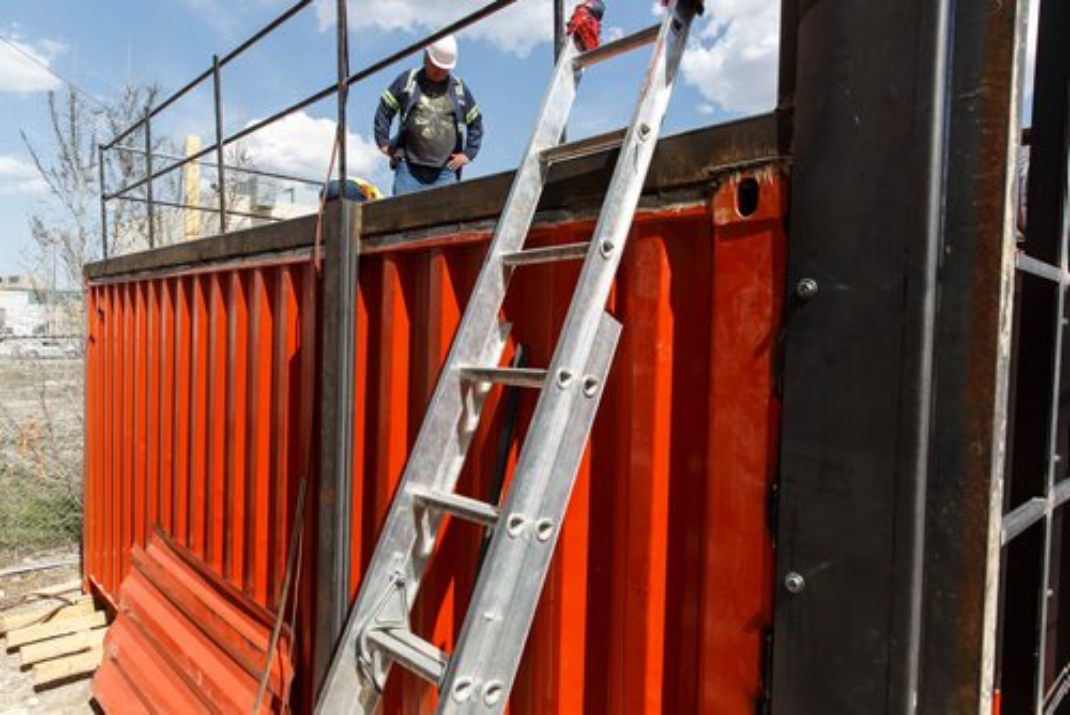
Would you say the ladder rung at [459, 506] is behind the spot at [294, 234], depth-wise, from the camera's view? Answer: no
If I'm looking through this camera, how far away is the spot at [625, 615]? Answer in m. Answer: roughly 3.411 m
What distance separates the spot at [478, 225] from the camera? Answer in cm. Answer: roughly 389.9 cm
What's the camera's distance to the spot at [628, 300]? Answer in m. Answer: roughly 3.408 m
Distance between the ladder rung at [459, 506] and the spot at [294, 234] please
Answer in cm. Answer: roughly 216.4 cm
